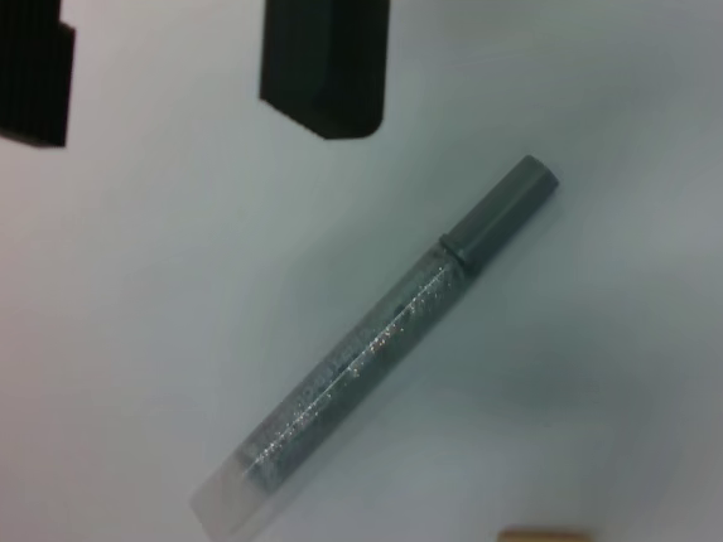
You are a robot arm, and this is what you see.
Question: Is the spot at (641,178) at less than 0.48 m from the camera? Reply YES or NO.
Answer: YES

Question: Seen from the camera, which is farther off, the spot at (680,484) or the spot at (198,149)?
Answer: spot at (198,149)

Question: From this vantage point, how far off is the art knife at (375,354) in meters? Digits only.
Answer: 0.198

Question: Find the distance between the spot at (466,291) and the camera. I need it in meters. Digits only.
Answer: 0.204

Question: Distance of the spot at (285,328) from the lens in meters? Digits only.
Answer: 0.214

Question: What is the distance between the camera and the spot at (533,1) in meters? Digits only.
Answer: 0.211

Question: Camera distance of the spot at (587,115) in meters? Digits only.
Answer: 0.204

